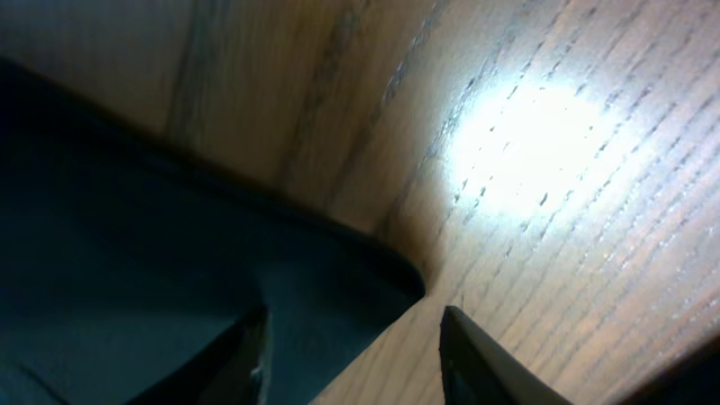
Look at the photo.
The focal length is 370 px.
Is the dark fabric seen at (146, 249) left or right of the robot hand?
Left.
